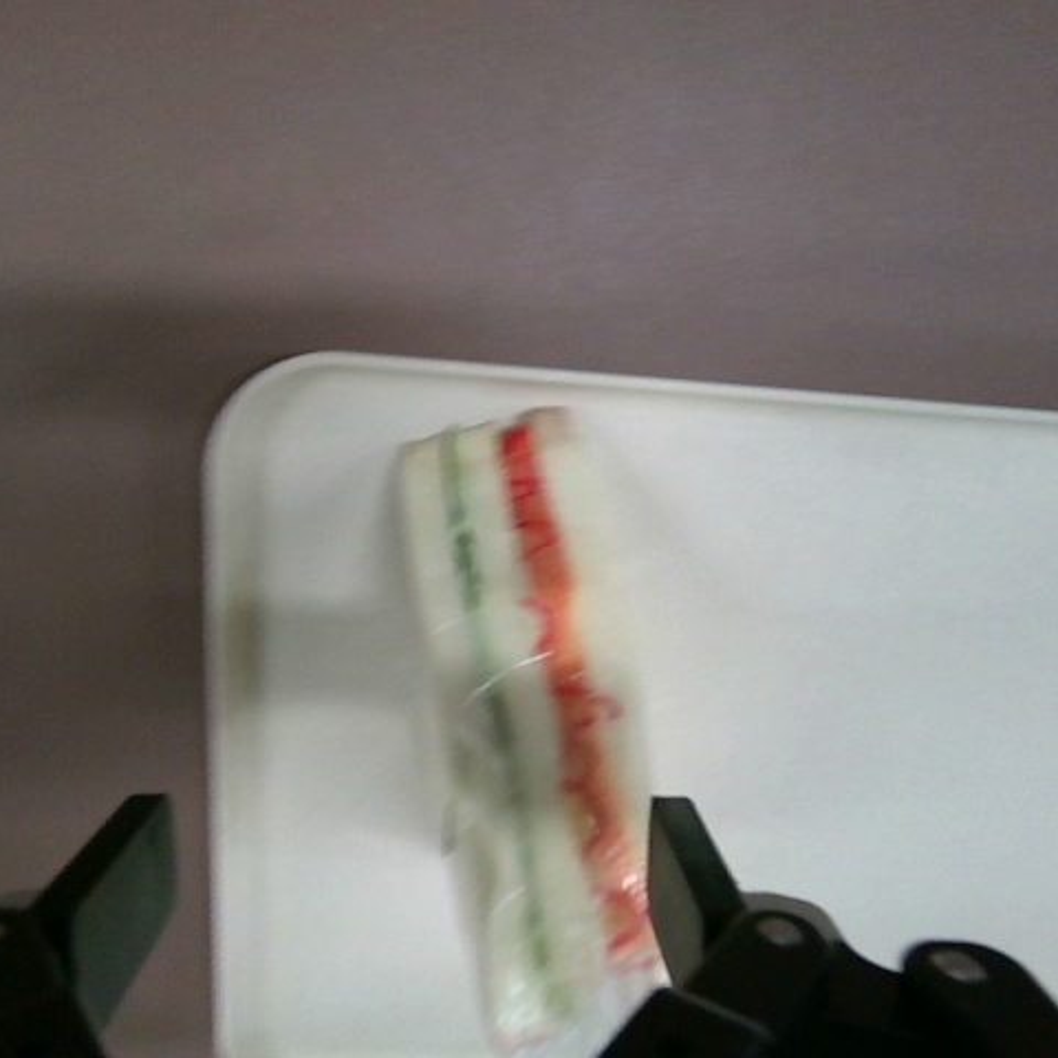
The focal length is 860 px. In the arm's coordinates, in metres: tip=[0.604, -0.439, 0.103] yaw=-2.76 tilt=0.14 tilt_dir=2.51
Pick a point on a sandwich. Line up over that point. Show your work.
Sandwich: pixel (532, 739)
Where the gripper would land: (416, 684)
Error right in the picture ~ 0.028 m
Error up in the picture ~ -0.009 m
Picture right, in the arm's axes = (cos(yaw), sin(yaw)) = (cos(-2.76), sin(-2.76)) = (-0.928, -0.372)
Picture up, in the arm's axes = (-sin(yaw), cos(yaw)) = (0.372, -0.928)
Move = error right * picture right + error up * picture up = 0.028 * (-0.928, -0.372) + (-0.009) * (0.372, -0.928) = (-0.029, -0.002) m
Goal = tip + move = (0.604, -0.439) + (-0.029, -0.002) = (0.575, -0.441) m
Length of the move = sqrt((-0.029)**2 + (-0.002)**2) = 0.029 m
Lined up already (within 0.02 m)? 0.029 >= 0.02, so no
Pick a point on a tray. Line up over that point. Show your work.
Tray: pixel (918, 662)
Where the gripper would land: (416, 684)
Error right in the picture ~ 0.165 m
Error up in the picture ~ -0.023 m (measured in the arm's xy plane; from this camera angle, the point appears above the landing spot)
Picture right, in the arm's axes = (cos(yaw), sin(yaw)) = (cos(-2.76), sin(-2.76)) = (-0.928, -0.372)
Picture up, in the arm's axes = (-sin(yaw), cos(yaw)) = (0.372, -0.928)
Move = error right * picture right + error up * picture up = 0.165 * (-0.928, -0.372) + (-0.023) * (0.372, -0.928) = (-0.162, -0.040) m
Goal = tip + move = (0.604, -0.439) + (-0.162, -0.040) = (0.442, -0.479) m
Length of the move = sqrt((-0.162)**2 + (-0.040)**2) = 0.167 m
Lined up already (within 0.02 m)? 0.167 >= 0.02, so no
